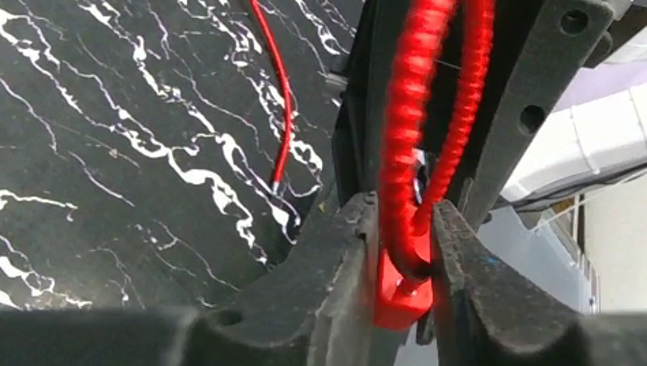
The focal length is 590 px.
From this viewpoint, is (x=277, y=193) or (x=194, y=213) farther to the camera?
(x=277, y=193)

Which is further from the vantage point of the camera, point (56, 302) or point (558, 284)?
point (558, 284)

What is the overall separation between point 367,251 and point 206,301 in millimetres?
353

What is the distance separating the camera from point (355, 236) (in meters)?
0.112

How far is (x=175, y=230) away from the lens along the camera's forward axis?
1.469 ft

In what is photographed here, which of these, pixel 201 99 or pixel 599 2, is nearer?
pixel 599 2

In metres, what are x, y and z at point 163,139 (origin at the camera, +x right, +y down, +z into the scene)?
(-0.118, -0.033, 0.463)

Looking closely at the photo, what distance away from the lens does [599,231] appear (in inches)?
122.29

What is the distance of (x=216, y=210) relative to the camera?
0.480 meters

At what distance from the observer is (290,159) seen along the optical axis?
1.831ft

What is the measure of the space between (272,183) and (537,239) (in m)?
0.542

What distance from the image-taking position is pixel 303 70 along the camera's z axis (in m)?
0.613

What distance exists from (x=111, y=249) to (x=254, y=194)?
0.134 metres

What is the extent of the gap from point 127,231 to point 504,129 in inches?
12.19

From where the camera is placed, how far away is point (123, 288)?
407mm

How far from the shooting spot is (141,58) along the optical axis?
1.546 feet

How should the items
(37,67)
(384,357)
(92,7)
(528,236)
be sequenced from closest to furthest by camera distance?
(37,67) → (92,7) → (384,357) → (528,236)

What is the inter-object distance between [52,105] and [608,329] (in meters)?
0.428

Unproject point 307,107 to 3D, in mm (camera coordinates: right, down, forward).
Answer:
(-14, -77, 599)

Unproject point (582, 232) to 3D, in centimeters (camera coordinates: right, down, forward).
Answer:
(145.4, 28.5, 317.9)

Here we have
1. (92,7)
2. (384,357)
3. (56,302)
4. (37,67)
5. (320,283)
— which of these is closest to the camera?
(320,283)

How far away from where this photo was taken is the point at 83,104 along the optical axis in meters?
0.426

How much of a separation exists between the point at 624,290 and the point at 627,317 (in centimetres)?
310.2
